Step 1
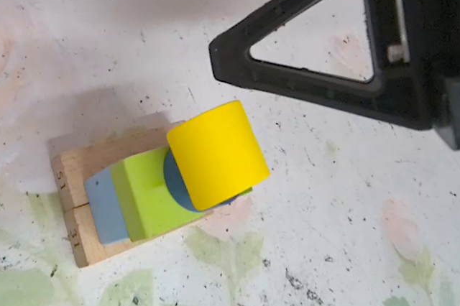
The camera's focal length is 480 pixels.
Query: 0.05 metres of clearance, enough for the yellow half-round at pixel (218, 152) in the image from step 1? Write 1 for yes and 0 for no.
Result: 1
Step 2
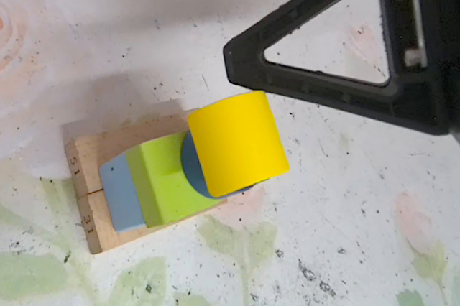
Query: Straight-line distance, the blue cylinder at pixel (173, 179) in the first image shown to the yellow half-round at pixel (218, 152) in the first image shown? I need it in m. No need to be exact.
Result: 0.03
